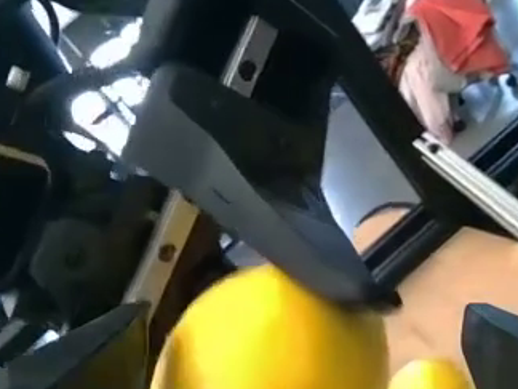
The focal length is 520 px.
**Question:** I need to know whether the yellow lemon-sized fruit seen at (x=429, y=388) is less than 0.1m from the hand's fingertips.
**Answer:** nope

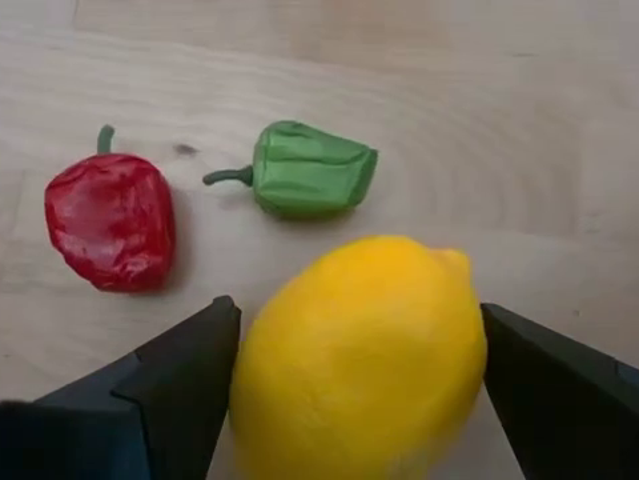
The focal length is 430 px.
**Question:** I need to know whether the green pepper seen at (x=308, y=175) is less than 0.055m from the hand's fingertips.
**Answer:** yep

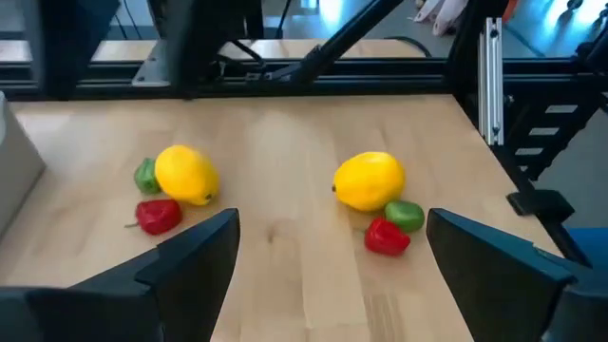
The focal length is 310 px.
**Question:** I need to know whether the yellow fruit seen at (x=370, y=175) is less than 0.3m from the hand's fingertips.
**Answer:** yep

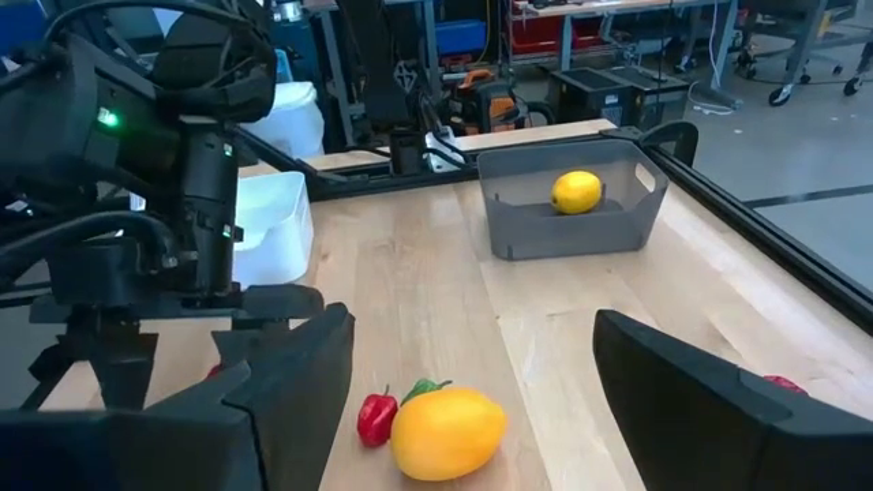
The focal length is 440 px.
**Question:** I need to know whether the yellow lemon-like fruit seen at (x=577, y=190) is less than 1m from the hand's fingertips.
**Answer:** yep

